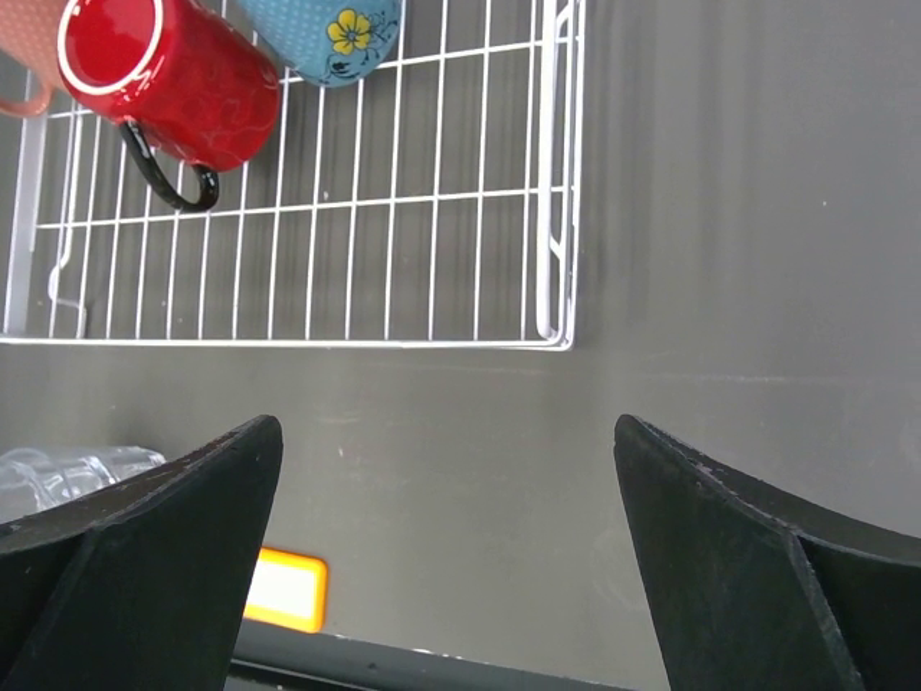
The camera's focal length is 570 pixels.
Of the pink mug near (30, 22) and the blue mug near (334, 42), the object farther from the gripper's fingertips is the pink mug.
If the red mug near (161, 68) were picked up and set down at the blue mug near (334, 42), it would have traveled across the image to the right.
